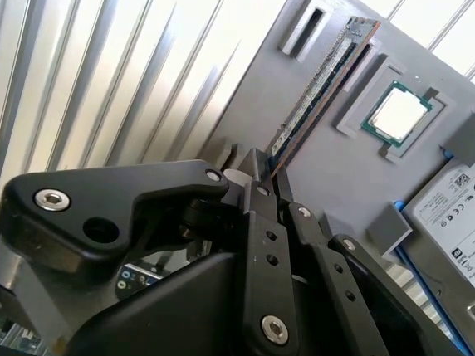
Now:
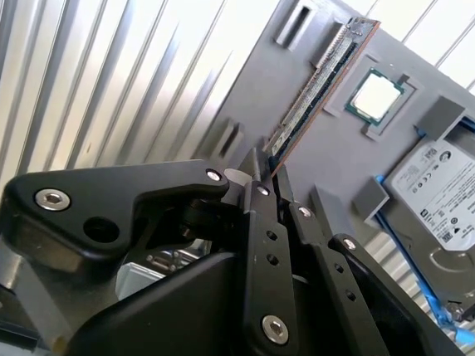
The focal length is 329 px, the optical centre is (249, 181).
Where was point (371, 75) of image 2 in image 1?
[394, 89]
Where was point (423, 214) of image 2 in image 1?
[455, 254]
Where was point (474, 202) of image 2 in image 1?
out of view
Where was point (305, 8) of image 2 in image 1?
[317, 11]
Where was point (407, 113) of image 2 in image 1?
[433, 132]
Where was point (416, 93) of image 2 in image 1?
[445, 110]
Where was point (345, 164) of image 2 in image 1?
[359, 189]
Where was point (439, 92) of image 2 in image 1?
[472, 108]
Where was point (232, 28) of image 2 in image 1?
[229, 34]
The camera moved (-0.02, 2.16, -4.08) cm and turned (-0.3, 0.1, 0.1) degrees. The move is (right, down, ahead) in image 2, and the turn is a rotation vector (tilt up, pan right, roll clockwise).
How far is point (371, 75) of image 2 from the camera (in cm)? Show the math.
In image 1: (394, 89)
Lens distortion: small
With the camera's turn undone = (394, 89) rotated by (0.3, -0.1, -0.1) degrees = (393, 87)
Disparity in x = 393 - 371 = 22 px
Pixels from centre = 393 - 249 = 144 px
Depth = (focal length · move right - pixels from centre · move ahead) / disparity = (329 · (-0.02) - 144 · (-4.08)) / 22 = (-6.58 - (-587.52)) / 22 = 580.94 / 22 = 26.4 cm
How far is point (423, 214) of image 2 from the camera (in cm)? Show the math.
In image 1: (455, 254)
Lens distortion: small
With the camera's turn undone = (455, 254) rotated by (0.3, -0.1, -0.1) degrees = (454, 252)
Disparity in y = 252 - 214 = 38 px
Pixels from centre = 252 - 181 = 71 px
Depth = (focal length · move down - pixels from centre · move ahead) / disparity = (329 · 2.16 - 71 · (-4.08)) / 38 = (710.64 - (-289.68)) / 38 = 1000.32 / 38 = 26.3 cm
